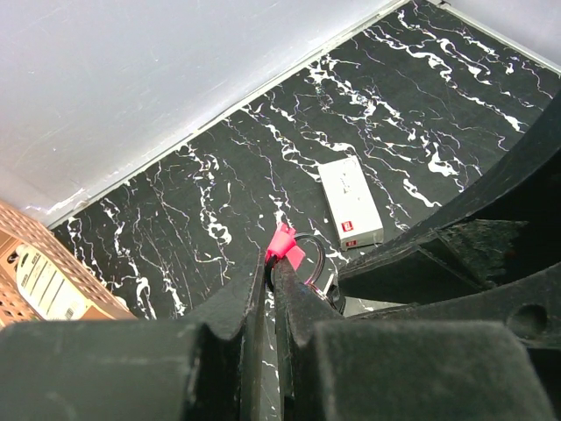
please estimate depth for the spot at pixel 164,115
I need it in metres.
about 0.546 metres

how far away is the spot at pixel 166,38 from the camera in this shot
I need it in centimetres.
about 46.8 centimetres

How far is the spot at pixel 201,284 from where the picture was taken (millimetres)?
about 455 millimetres

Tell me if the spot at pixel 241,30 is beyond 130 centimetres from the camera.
nope

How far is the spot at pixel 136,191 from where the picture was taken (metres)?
about 0.545 metres

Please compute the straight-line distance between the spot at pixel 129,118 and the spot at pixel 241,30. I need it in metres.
about 0.217 metres

